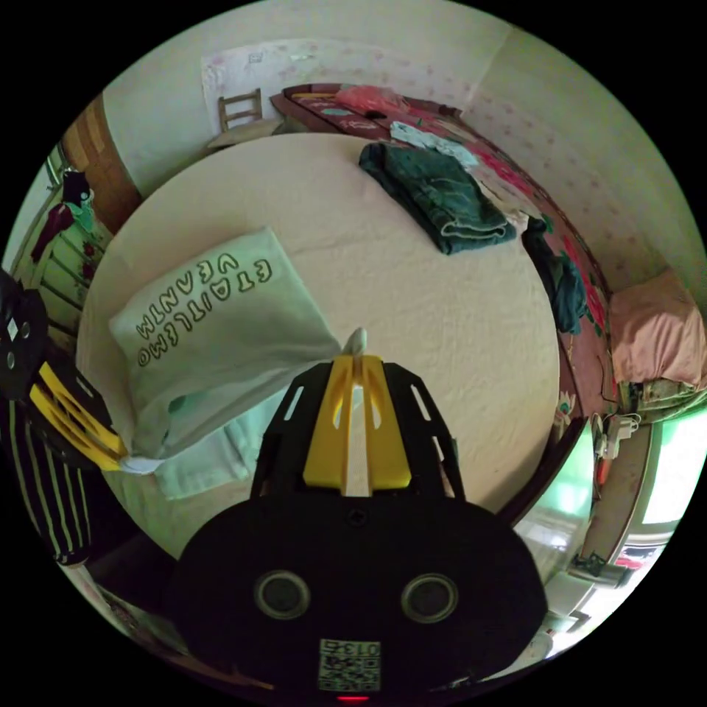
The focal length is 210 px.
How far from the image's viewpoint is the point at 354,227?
0.819ft

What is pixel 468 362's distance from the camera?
0.227 metres

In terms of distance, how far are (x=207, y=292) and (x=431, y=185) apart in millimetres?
355

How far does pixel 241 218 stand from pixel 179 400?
0.248 m

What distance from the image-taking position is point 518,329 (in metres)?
0.256

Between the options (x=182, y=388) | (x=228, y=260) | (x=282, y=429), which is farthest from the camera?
(x=228, y=260)

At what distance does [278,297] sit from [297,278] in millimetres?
32

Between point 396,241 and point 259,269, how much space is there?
0.182 m

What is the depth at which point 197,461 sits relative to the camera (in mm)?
151

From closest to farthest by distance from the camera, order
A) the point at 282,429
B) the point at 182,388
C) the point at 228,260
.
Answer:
the point at 282,429, the point at 182,388, the point at 228,260

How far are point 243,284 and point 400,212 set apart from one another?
0.833 feet

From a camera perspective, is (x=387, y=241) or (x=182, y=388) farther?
(x=387, y=241)

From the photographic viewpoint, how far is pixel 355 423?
19.6cm

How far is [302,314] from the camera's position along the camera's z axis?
0.207 meters

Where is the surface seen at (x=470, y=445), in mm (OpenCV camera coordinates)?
(135, 100, 205)

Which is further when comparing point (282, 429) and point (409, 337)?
point (409, 337)

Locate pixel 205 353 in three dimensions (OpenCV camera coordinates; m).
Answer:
(-0.153, -0.005, 0.180)

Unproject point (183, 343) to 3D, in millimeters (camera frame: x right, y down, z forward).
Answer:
(-184, -16, 177)

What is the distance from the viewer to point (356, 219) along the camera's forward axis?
9.99 inches

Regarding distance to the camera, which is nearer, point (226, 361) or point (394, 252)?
point (226, 361)

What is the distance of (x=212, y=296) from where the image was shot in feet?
0.636

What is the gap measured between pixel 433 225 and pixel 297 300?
0.222 metres

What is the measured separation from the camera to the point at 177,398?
161mm
